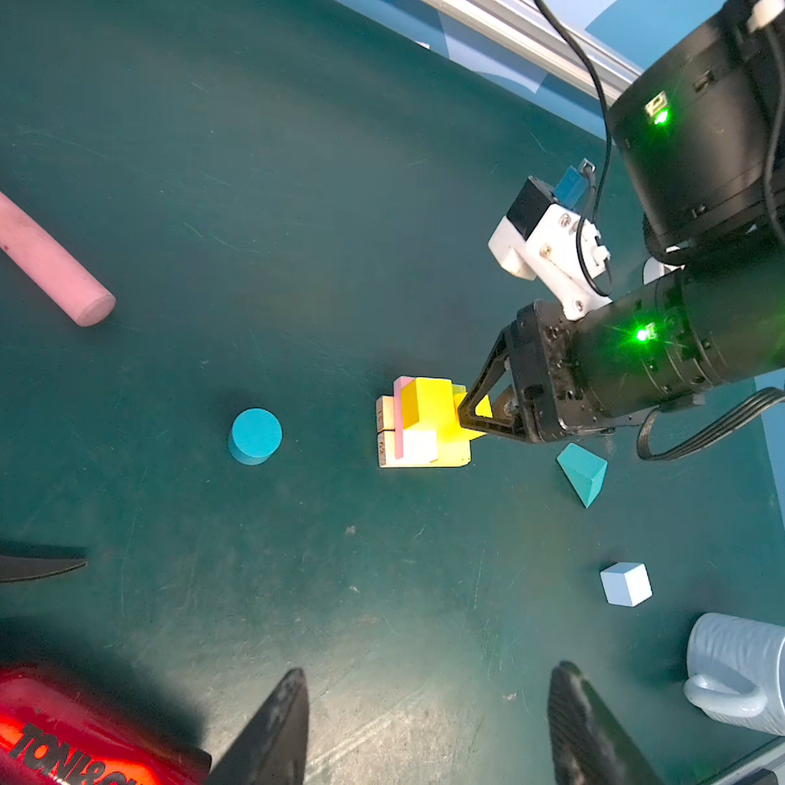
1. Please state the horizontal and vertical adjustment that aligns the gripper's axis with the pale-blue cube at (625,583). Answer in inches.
right by 7.5 in; down by 8.4 in
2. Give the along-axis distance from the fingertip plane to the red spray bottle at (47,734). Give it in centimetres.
6.3 cm
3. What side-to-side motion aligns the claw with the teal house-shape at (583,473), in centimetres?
right by 15.5 cm
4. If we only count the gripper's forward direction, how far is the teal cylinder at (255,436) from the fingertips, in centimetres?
18.9 cm
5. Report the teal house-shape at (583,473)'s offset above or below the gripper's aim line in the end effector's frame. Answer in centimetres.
down by 13.4 cm
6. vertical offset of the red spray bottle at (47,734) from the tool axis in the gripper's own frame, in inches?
down by 4.6 in
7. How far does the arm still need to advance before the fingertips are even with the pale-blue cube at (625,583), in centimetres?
25.0 cm
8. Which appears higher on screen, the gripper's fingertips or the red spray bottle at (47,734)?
the gripper's fingertips
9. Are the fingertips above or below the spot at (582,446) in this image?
below
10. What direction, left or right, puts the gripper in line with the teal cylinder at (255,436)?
left
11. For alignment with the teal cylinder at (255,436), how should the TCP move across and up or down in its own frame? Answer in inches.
left by 4.2 in; down by 1.5 in
